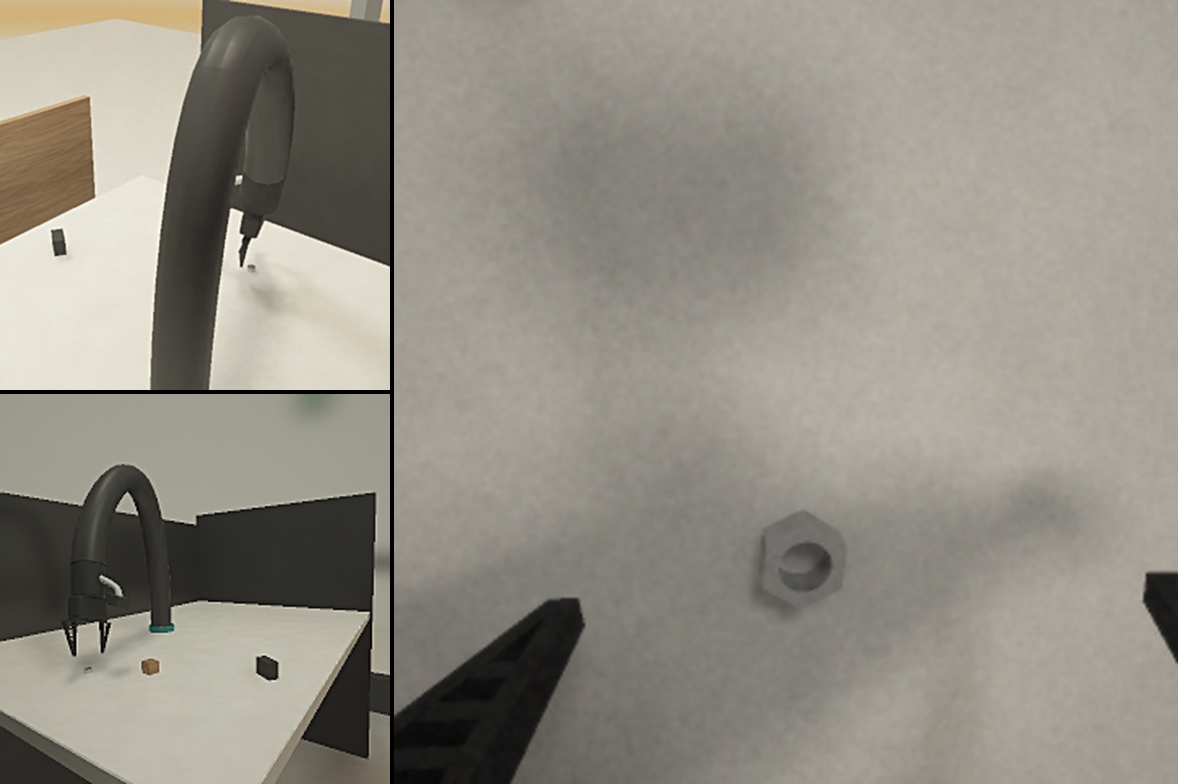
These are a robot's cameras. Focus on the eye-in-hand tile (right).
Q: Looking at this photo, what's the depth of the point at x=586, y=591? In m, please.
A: 0.151 m
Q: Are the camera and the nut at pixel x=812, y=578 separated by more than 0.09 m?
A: Yes
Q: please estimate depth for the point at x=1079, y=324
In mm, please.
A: 153 mm
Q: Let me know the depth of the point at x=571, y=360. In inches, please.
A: 5.6 in
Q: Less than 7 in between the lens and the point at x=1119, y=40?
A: Yes
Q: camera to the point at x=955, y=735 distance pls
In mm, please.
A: 170 mm
